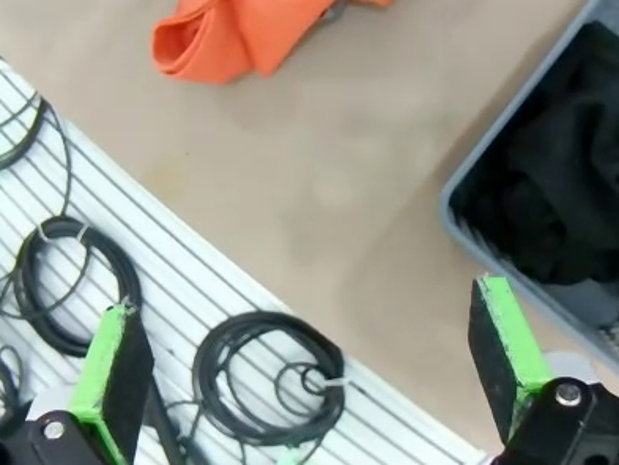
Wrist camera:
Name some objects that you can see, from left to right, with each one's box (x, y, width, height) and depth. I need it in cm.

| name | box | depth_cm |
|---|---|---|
| coiled black cable | [13, 216, 129, 142] | 66.3 |
| coiled black cable | [192, 311, 153, 135] | 62.7 |

